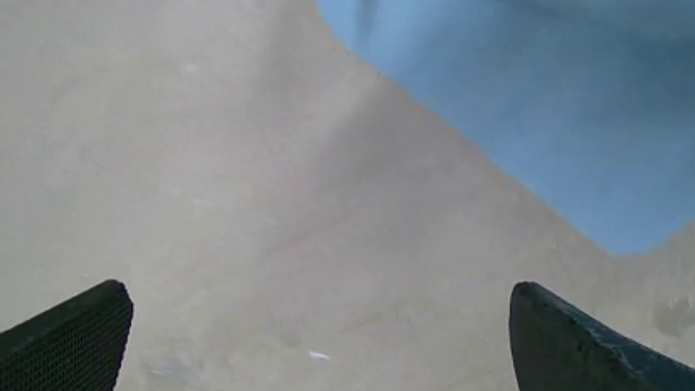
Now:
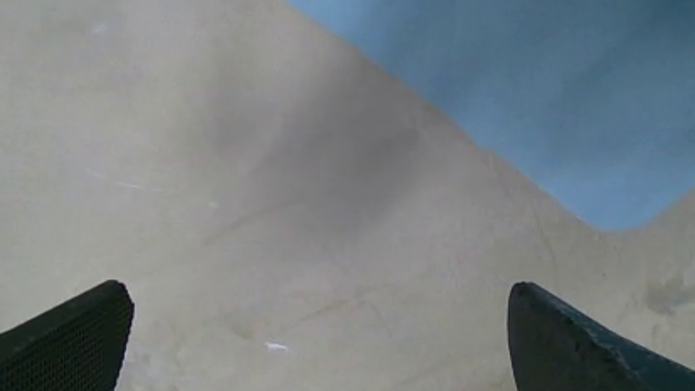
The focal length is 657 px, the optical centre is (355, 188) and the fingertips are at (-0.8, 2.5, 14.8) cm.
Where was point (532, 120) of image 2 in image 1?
[551, 154]
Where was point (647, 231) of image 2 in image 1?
[654, 257]
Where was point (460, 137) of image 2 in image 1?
[488, 167]
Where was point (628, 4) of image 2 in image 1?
[632, 56]
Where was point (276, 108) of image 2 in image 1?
[331, 139]
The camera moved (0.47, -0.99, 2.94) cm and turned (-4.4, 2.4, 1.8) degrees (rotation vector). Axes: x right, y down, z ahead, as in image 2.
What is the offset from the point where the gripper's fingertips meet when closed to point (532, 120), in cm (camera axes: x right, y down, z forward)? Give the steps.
Match in image 1: (551, 154)
Lens distortion: small
With the camera's turn undone = (551, 154) rotated by (4.4, -2.4, -1.8) degrees = (521, 98)
Parallax in y = 98 - 120 = -22 px
Pixels from centre = 98 - 188 = -90 px
Depth = (focal length * move down - pixels from centre * move ahead) / parallax = (657 * (-0.99) - (-90) * 2.94) / (-22) = (-650.43 - (-264.6)) / (-22) = -385.83 / (-22) = 17.5 cm
Right of the camera = (x - centre x) * depth / focal length = (532 - 355) * 17.5 / 657 = 4.7 cm
Down from the camera = (y - centre y) * depth / focal length = (120 - 188) * 17.5 / 657 = -1.8 cm
From the fingertips = (right, down, depth) - fingertips = (4.7, -1.8, 17.5) - (-0.8, 2.5, 14.8) = (5.5, -4.3, 2.7) cm
Between the fingers? no
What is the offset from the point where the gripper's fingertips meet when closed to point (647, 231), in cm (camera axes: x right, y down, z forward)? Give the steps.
Match in image 1: (654, 257)
Lens distortion: small
With the camera's turn undone = (654, 257) rotated by (4.4, -2.4, -1.8) degrees = (621, 197)
Parallax in y = 197 - 231 = -34 px
Pixels from centre = 197 - 188 = 9 px
Depth = (focal length * move down - pixels from centre * move ahead) / parallax = (657 * (-0.99) - 9 * 2.94) / (-34) = (-650.43 - 26.46) / (-34) = -676.89 / (-34) = 19.9 cm
Right of the camera = (x - centre x) * depth / focal length = (647 - 355) * 19.9 / 657 = 8.8 cm
Down from the camera = (y - centre y) * depth / focal length = (231 - 188) * 19.9 / 657 = 1.3 cm
From the fingertips = (right, down, depth) - fingertips = (8.8, 1.3, 19.9) - (-0.8, 2.5, 14.8) = (9.6, -1.2, 5.1) cm
Between the fingers? no
